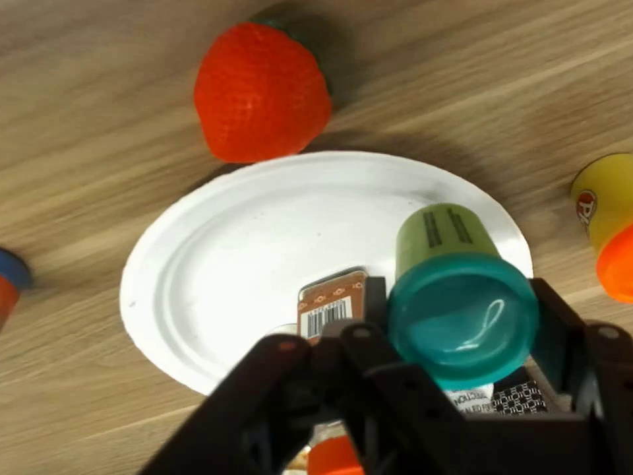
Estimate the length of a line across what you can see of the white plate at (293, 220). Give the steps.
Physical size ≈ 18.8 cm
Edge pixels: (122, 318), (478, 188)
Size in the image = √((478 − 122)² + (318 − 188)²) = 379 px
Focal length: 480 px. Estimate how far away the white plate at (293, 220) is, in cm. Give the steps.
Distance from the camera = focal length × physical size ÷ size in the image = 480 × 18.8 ÷ 379 = 23.8 cm
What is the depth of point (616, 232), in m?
0.20
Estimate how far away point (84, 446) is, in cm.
39.0
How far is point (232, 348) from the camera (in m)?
0.30
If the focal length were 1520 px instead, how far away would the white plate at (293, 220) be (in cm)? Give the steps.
Distance from the camera = focal length × physical size ÷ size in the image = 1520 × 18.8 ÷ 379 = 75.4 cm
